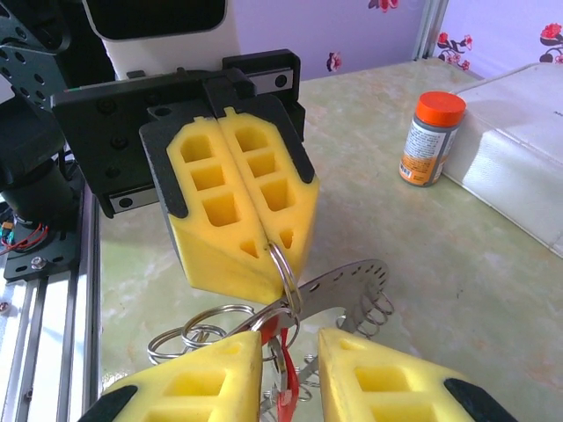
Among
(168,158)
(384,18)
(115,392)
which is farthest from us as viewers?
(384,18)

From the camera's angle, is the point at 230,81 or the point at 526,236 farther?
the point at 526,236

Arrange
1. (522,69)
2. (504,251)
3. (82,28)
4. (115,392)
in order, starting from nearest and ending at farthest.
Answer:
(115,392)
(82,28)
(504,251)
(522,69)

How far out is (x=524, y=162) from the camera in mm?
359

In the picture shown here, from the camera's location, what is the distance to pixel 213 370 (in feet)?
0.23

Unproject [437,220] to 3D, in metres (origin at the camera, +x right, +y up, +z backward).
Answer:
(0.183, -0.010, -0.405)

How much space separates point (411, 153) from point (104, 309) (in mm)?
384

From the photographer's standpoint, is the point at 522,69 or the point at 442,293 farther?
the point at 522,69

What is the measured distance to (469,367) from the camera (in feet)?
0.94

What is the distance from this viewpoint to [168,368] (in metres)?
0.07

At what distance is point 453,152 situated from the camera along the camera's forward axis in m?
0.43

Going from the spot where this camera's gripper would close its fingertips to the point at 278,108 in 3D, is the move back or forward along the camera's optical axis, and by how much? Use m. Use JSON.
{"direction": "forward", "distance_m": 0.035}

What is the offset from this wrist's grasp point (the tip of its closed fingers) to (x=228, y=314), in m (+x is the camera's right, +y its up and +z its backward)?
(-0.054, -0.060, -0.229)

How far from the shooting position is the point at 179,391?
6.9 cm

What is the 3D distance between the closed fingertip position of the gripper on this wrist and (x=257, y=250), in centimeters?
2.8

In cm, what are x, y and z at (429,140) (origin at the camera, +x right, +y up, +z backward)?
(17.0, 8.3, -39.7)

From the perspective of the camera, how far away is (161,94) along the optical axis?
126mm

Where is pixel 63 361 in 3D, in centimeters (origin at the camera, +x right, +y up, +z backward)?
(-19.2, -13.1, -29.6)

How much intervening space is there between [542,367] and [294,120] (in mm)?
298

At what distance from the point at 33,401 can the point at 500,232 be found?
48.4 cm

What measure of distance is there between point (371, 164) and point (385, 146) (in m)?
0.05

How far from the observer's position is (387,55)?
0.81m

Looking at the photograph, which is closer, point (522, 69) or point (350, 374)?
point (350, 374)

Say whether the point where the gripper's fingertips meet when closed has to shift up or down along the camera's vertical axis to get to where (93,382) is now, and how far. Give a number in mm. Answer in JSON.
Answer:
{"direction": "down", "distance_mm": 107}

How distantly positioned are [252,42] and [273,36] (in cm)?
4.5

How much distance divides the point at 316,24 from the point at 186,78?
67.0 cm

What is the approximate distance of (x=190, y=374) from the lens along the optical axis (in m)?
0.07
